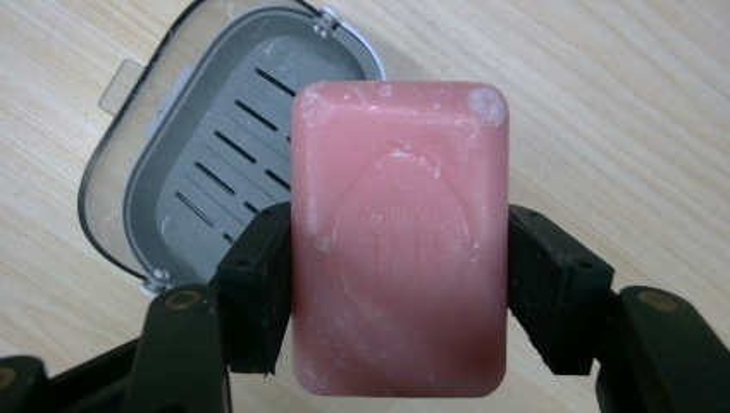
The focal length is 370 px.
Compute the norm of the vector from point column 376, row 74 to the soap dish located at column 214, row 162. 80 millimeters
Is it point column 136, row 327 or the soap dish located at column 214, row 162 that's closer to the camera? the soap dish located at column 214, row 162
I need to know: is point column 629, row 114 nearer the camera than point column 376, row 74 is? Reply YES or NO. NO
